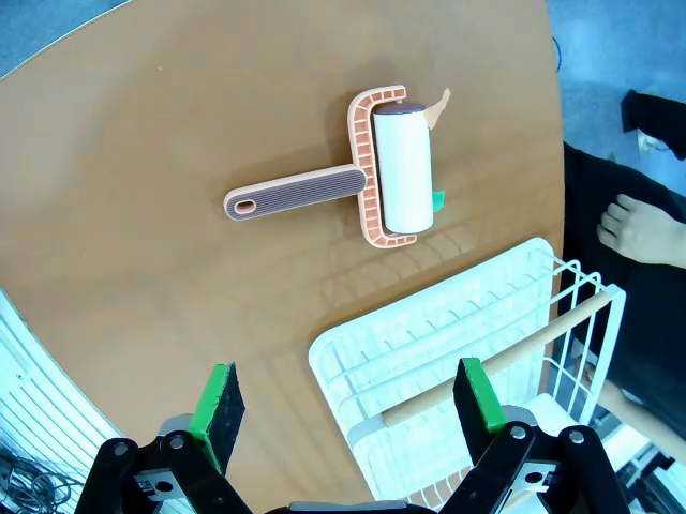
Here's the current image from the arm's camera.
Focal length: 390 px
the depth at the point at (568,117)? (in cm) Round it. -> 135 cm
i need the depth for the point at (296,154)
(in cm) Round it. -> 30 cm
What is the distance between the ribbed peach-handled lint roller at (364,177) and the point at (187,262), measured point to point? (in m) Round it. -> 0.17 m
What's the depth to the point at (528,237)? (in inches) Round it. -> 17 in
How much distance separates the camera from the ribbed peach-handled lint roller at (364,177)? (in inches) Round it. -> 12 in
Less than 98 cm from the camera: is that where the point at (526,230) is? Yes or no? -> yes
